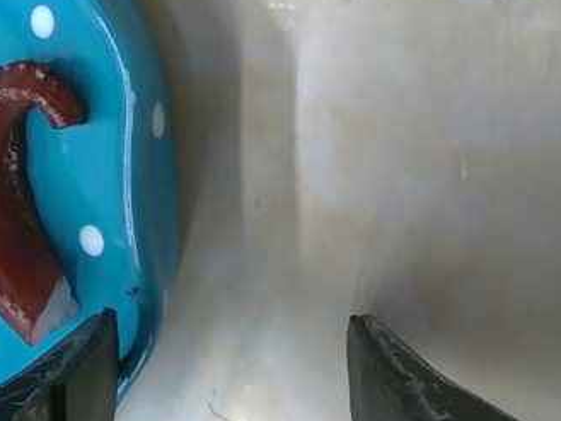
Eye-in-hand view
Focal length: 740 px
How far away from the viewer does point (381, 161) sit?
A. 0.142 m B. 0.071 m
A
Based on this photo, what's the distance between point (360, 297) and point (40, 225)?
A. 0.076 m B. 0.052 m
A
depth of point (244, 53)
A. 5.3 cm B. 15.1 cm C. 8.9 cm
B
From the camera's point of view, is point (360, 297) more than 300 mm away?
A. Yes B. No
B
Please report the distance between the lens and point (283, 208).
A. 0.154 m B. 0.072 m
A
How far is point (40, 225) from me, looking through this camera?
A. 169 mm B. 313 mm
A
